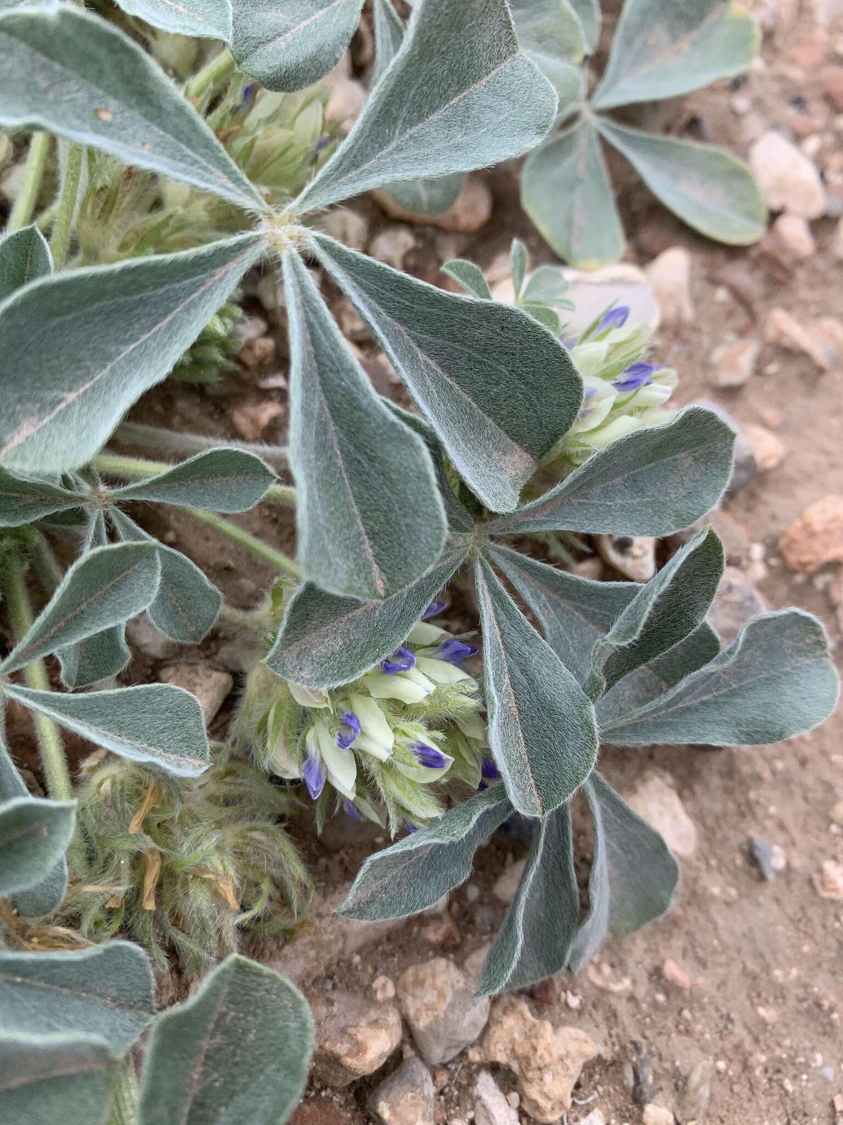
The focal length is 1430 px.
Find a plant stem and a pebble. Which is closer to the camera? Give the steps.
Plant stem: pixel (157, 467), depth ~ 14.6 cm
Pebble: pixel (455, 214), depth ~ 19.4 cm
Depths: 14.6 < 19.4
Closer to the camera: plant stem
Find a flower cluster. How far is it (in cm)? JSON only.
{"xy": [377, 733], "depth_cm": 13.5}
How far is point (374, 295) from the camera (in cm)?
13.4
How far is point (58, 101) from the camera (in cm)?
11.7
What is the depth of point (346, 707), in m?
0.14
